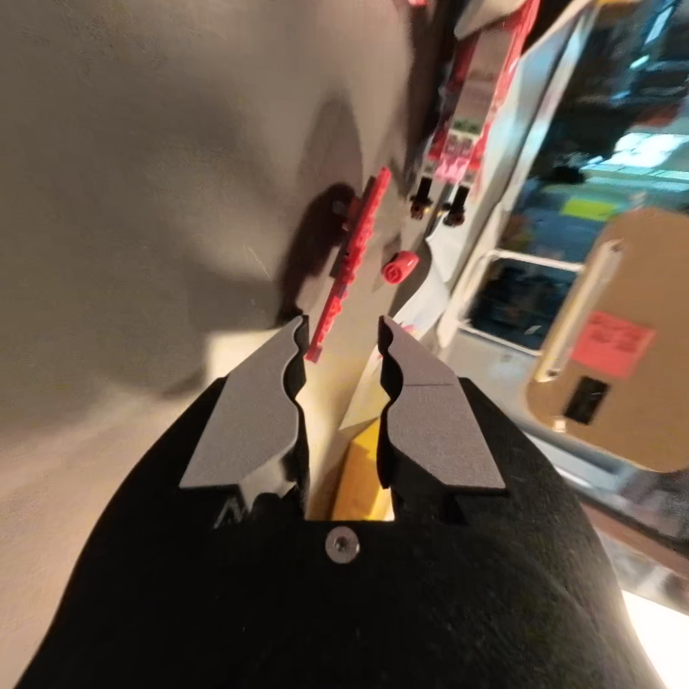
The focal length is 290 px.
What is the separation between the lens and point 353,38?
0.359 feet

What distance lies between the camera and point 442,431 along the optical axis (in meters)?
0.08

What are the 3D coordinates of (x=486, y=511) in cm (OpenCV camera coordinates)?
(2.9, 3.4, 5.9)

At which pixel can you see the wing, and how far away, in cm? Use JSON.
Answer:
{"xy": [350, 268], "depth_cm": 13.5}

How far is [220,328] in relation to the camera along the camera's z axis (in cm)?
11.3

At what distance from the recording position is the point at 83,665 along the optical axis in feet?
0.13

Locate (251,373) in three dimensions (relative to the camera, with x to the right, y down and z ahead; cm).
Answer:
(-3.1, 1.0, 9.6)

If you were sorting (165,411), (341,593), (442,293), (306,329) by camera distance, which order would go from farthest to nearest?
1. (442,293)
2. (306,329)
3. (165,411)
4. (341,593)

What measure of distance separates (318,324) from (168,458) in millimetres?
89

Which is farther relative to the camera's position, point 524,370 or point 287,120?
point 524,370

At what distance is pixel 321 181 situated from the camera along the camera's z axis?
0.414 feet

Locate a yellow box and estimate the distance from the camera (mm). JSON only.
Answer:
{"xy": [357, 477], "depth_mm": 301}

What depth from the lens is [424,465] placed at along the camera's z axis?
6.7cm

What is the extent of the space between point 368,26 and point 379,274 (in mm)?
123

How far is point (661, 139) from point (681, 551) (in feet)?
17.19

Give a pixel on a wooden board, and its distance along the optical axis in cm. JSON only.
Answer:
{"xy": [615, 335], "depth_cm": 41.7}

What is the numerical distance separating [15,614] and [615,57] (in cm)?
500.4

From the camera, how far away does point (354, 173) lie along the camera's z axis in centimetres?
14.2

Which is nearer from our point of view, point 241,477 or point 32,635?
point 241,477

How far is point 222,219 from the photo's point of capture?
0.10m
